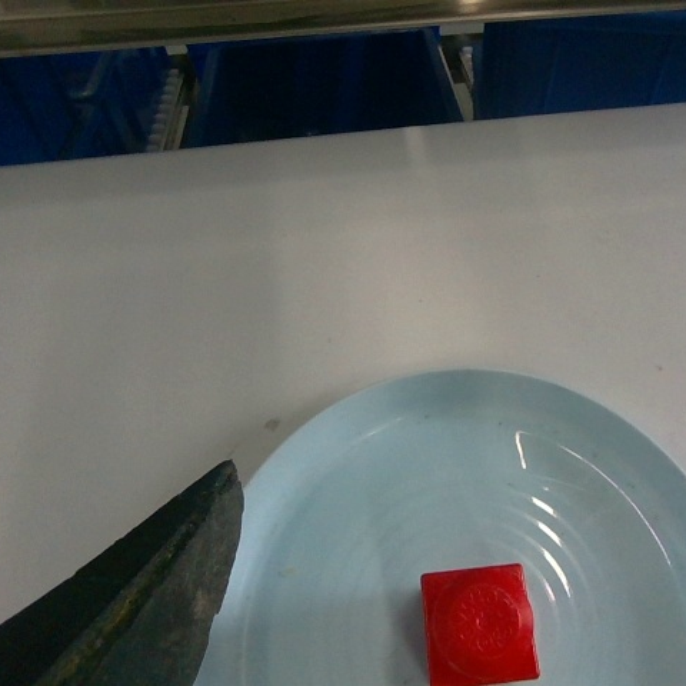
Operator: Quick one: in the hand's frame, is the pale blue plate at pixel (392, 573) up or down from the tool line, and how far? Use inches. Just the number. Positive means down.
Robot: 3.9
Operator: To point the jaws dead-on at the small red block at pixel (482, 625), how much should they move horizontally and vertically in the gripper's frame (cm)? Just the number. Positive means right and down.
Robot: (0.5, 6.6)
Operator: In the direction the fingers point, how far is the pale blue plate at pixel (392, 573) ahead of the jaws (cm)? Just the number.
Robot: 6.1
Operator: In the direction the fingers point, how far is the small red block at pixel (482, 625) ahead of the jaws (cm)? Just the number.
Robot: 1.8
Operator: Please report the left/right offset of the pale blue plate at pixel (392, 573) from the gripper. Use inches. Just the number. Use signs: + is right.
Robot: -0.9
